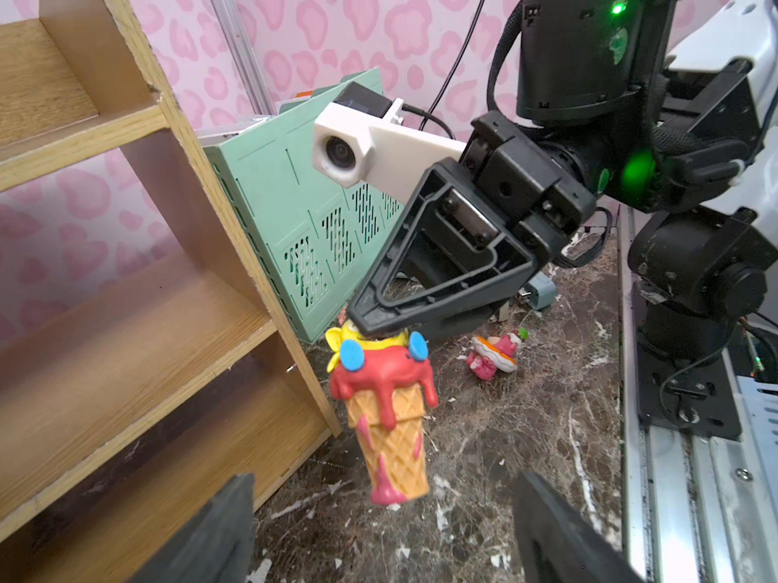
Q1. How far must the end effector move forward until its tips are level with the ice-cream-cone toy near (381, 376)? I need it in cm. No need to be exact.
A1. The approach depth from the fingertips to the ice-cream-cone toy near (381, 376) is about 3 centimeters.

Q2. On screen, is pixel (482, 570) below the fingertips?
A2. Yes.

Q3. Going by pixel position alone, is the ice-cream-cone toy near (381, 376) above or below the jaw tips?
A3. In the picture, the ice-cream-cone toy near (381, 376) is above the jaw tips.

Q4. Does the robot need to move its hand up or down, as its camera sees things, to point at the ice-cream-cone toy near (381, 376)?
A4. In my own camera frame, to point at the ice-cream-cone toy near (381, 376) I have to go up.

